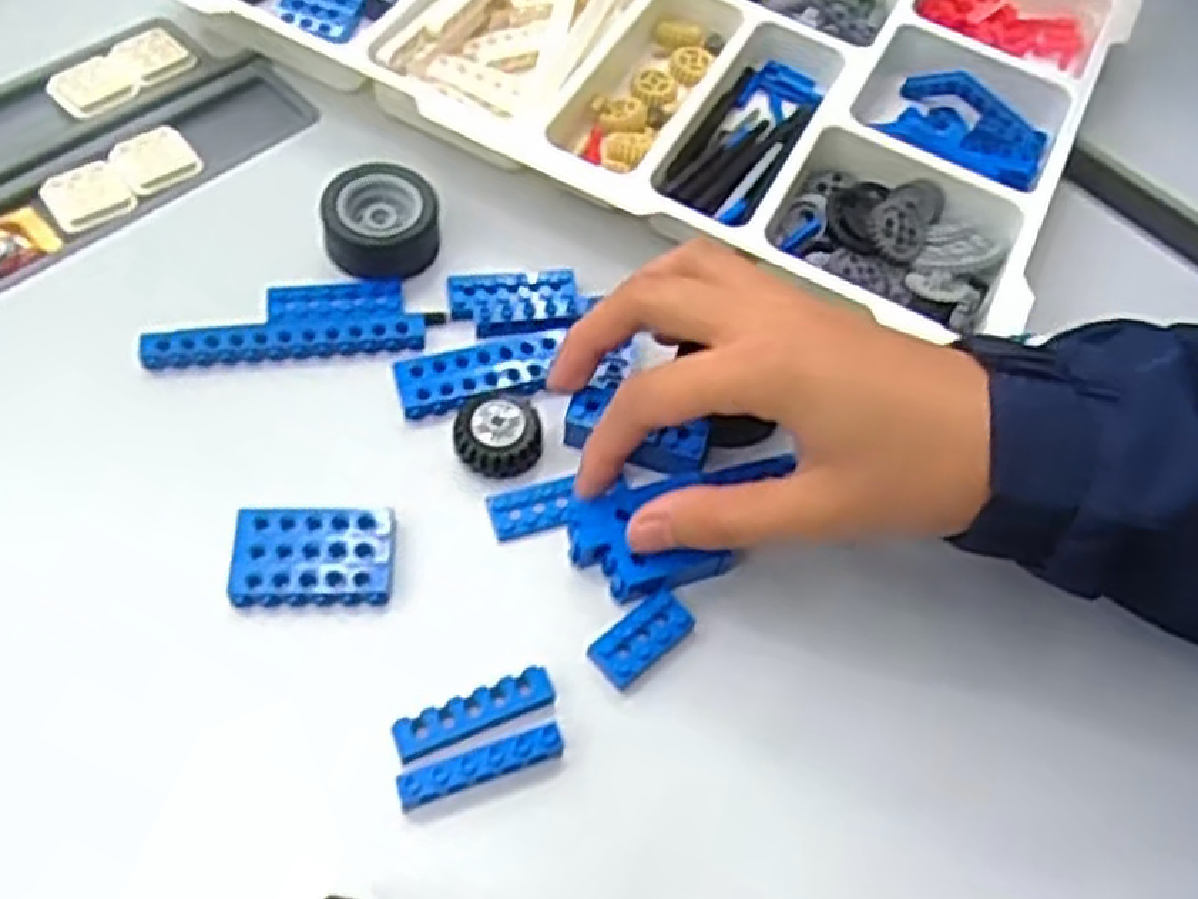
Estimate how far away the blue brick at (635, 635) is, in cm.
35.6
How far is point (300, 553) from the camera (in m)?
0.35
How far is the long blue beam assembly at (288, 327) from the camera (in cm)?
40.6
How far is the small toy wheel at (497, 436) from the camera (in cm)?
38.6
